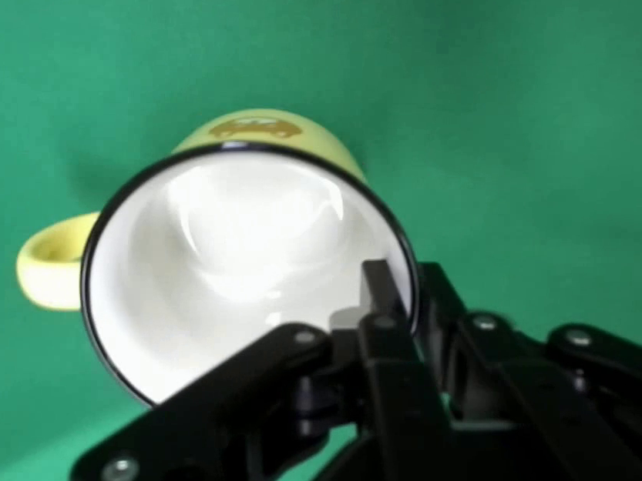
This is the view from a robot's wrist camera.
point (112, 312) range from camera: 159 mm
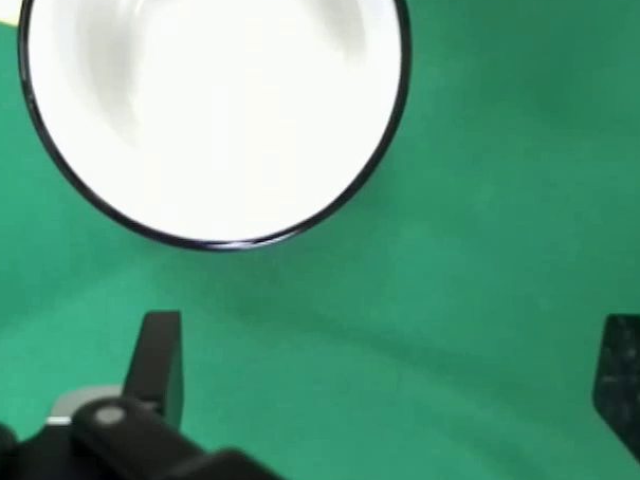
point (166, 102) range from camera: 222 mm
